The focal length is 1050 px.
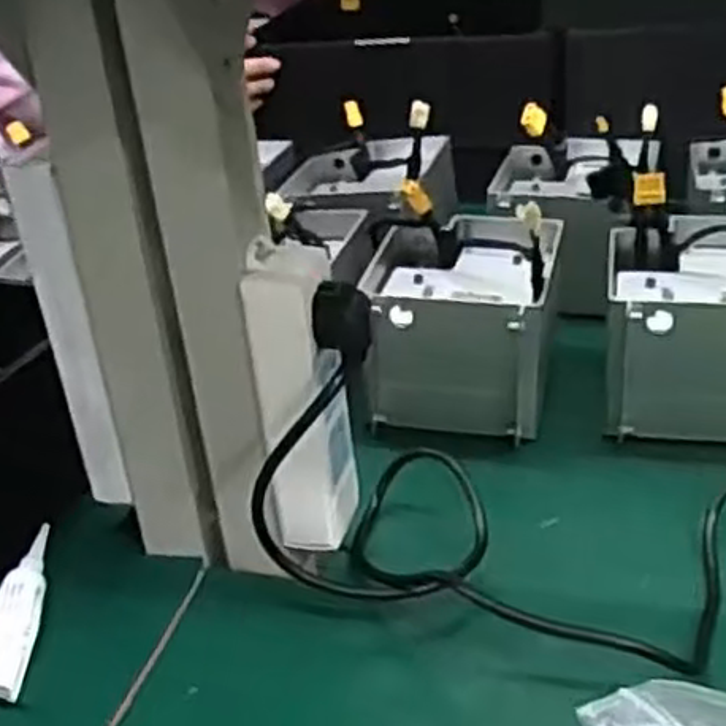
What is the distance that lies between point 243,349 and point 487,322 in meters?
0.215

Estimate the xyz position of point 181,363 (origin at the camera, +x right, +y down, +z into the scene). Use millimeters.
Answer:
(-99, 0, 571)

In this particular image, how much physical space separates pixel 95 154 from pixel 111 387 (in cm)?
13.7

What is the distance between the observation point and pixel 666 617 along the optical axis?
57.0 centimetres

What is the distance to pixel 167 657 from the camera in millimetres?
570

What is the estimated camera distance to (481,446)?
73.8 cm

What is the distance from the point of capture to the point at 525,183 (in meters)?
0.937

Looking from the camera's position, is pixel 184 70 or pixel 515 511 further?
pixel 515 511

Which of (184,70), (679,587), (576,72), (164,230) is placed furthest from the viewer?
(576,72)

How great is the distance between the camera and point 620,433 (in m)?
0.715

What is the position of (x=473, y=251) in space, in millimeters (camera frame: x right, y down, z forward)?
(84, -85, 806)

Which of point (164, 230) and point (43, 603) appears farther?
point (43, 603)

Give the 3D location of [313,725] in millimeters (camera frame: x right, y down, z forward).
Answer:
(-25, 182, 520)

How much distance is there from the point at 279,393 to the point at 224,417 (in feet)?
0.135

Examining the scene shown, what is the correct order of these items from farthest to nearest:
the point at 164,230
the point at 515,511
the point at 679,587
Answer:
the point at 515,511
the point at 679,587
the point at 164,230

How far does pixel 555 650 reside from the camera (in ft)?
1.870

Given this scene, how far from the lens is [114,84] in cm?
50.6

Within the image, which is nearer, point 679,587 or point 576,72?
point 679,587

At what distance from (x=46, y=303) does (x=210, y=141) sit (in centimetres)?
14.3

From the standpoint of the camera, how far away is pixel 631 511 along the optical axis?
0.662 m

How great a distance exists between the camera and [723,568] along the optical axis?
0.600m

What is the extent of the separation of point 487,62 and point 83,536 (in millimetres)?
682

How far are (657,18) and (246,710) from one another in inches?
31.85
